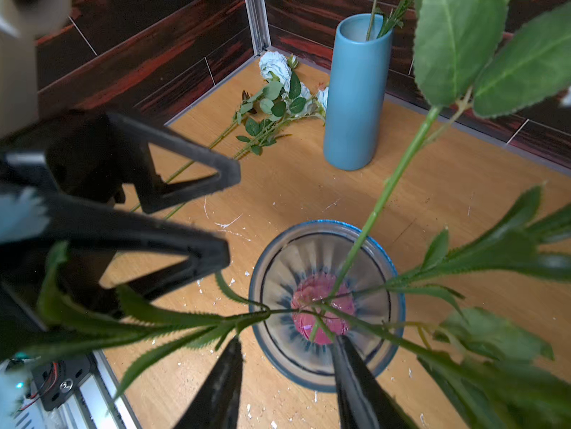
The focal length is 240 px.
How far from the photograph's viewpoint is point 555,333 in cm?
31.0

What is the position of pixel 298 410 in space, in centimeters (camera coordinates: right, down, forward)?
(1.6, 23.2, 30.8)

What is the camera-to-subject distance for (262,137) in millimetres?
522

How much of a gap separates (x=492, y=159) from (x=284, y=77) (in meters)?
0.43

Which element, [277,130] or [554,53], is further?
[277,130]

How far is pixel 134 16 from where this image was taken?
0.50 meters

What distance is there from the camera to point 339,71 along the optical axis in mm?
339

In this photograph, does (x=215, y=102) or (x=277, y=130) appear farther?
(x=215, y=102)

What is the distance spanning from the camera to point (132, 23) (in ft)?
1.65

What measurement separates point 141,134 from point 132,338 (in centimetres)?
10.8

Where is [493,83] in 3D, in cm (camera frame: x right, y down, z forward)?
(9.1, -5.3, 10.6)

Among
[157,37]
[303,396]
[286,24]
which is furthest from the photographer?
[286,24]

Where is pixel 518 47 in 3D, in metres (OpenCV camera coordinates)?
(0.097, -0.065, 0.100)

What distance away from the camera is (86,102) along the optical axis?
1.680 ft

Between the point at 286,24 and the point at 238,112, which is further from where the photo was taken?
the point at 286,24

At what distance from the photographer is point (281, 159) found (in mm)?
505

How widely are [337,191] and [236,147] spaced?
0.795 feet

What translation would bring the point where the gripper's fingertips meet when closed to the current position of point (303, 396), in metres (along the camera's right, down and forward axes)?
(0.024, 0.170, 0.218)

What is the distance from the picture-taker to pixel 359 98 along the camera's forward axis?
355mm

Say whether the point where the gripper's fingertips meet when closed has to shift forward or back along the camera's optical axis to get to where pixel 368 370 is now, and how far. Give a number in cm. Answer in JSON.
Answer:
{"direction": "back", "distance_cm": 2.6}

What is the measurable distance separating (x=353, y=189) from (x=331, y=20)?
1.300 ft

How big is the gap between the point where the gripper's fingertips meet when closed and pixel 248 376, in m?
0.29

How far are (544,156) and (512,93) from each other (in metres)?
0.51

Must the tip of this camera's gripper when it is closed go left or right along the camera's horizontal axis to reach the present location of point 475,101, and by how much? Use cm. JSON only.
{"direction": "right", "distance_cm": 8.8}

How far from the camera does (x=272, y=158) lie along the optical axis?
0.51 meters

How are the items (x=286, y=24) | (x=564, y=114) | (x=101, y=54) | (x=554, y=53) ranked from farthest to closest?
1. (x=286, y=24)
2. (x=101, y=54)
3. (x=564, y=114)
4. (x=554, y=53)

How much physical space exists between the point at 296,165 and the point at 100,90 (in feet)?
1.51
